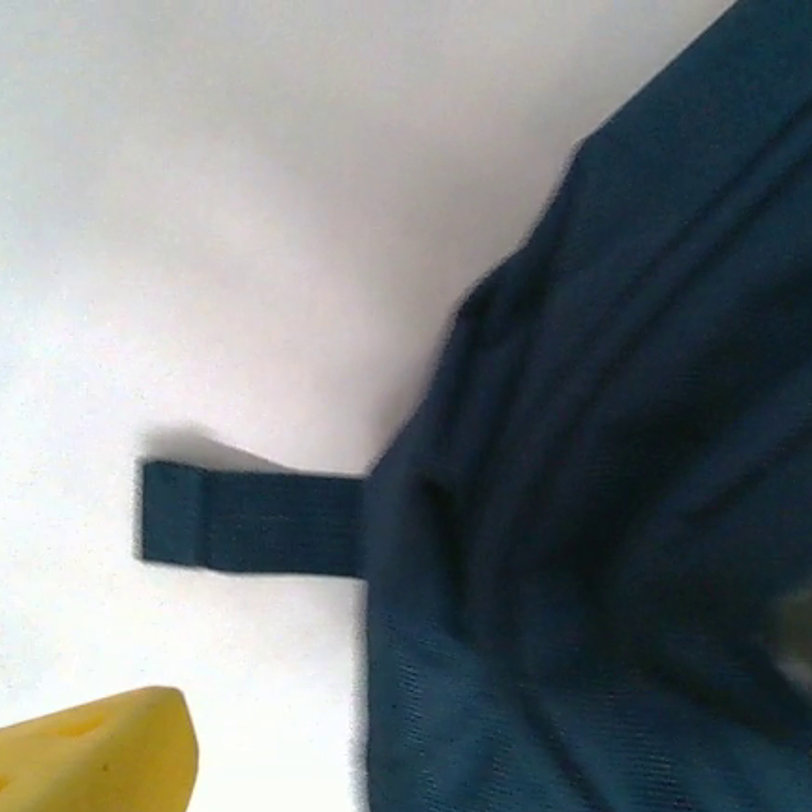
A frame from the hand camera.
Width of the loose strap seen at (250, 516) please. 2.4 centimetres.
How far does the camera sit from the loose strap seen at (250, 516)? 17.6 centimetres.
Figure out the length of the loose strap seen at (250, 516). 5.2 centimetres.
